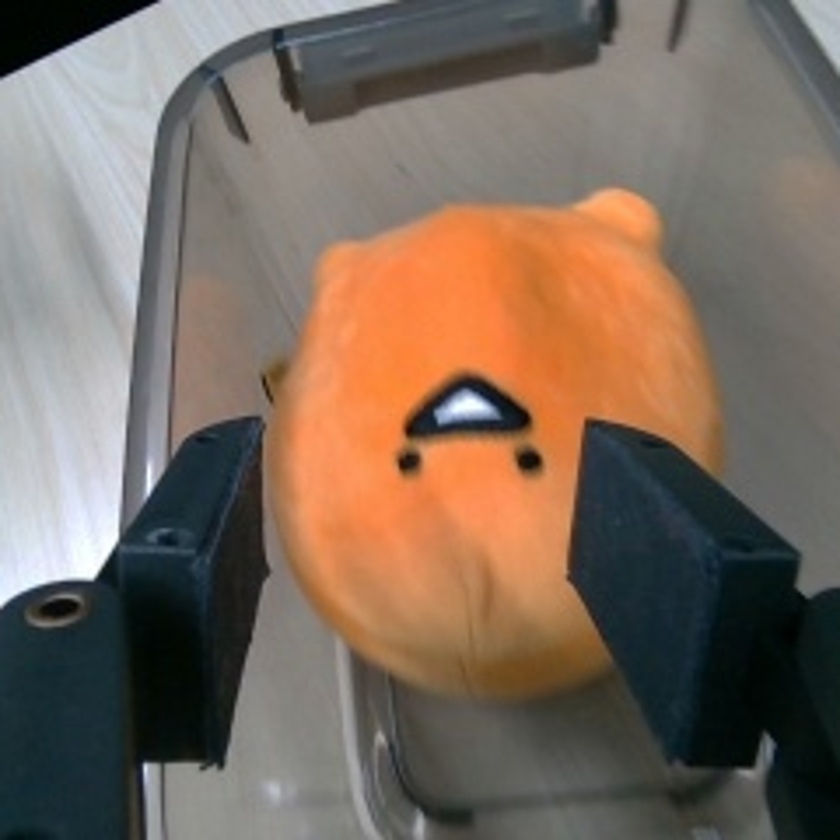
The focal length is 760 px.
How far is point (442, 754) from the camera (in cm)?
23.9
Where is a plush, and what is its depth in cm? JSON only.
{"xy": [498, 327], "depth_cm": 18.2}
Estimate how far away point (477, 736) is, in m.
0.240
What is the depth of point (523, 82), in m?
0.232
